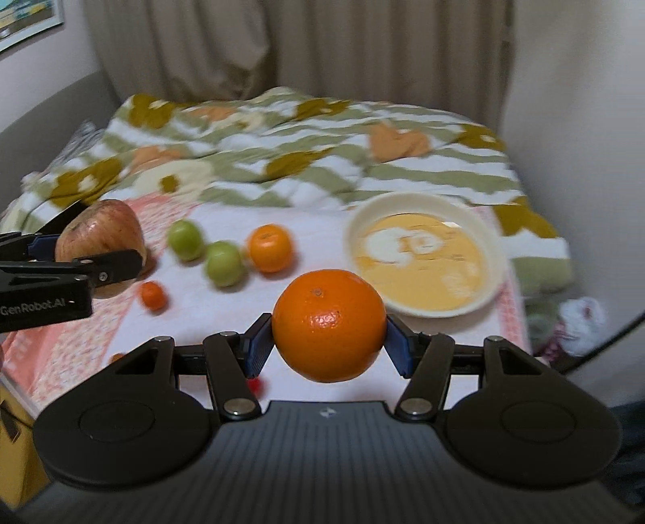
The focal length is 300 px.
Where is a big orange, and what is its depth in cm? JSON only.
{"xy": [329, 325], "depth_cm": 11.2}
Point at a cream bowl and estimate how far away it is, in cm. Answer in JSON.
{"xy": [494, 258], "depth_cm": 32.5}
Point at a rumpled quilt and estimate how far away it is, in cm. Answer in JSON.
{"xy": [282, 161], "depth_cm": 84.5}
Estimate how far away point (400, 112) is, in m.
1.141
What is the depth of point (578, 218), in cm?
62.8
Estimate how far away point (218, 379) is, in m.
0.068
